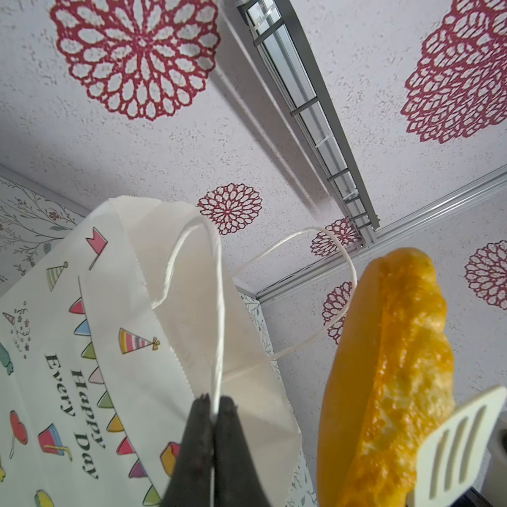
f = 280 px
<question>How far does the camera sit from the bag located at column 94, row 328, in centimetres? Leave out the unit.</question>
<answer>17.3</answer>
<question>If the jaws kept going straight ahead, would they pass within 4 centimeters of the loaf located at column 397, row 373?</question>
<answer>no</answer>
<question>What is the projected distance from the fingertips to the loaf located at column 397, row 373 along the approach direction, in centimetres? Leave out the unit.</question>
<answer>2.6</answer>
<question>How far must the arm move sideways so the gripper is aligned with the bag located at column 94, row 328, in centimetres? Leave out the unit. Positive means right.</question>
<answer>-7.0</answer>
